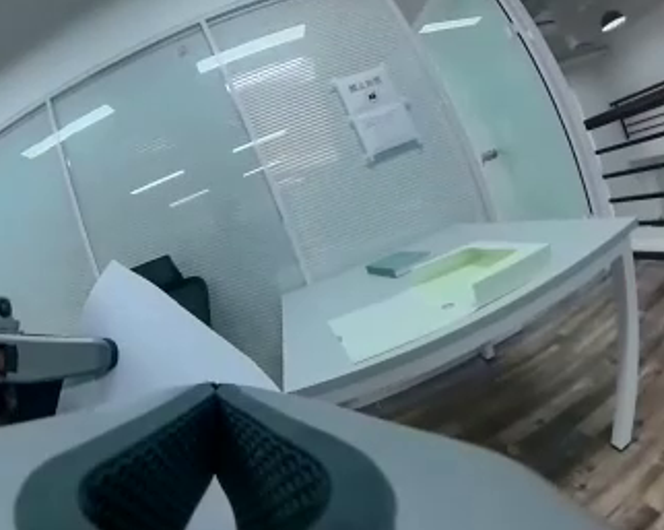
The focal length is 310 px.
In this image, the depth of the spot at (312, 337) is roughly 3.0 feet.
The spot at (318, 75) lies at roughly 5.3 feet from the camera.
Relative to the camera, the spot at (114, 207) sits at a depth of 4.7 feet.
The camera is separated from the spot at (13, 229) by 4.2 feet.
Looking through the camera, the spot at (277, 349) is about 5.6 feet away.
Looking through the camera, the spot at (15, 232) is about 4.3 feet away.
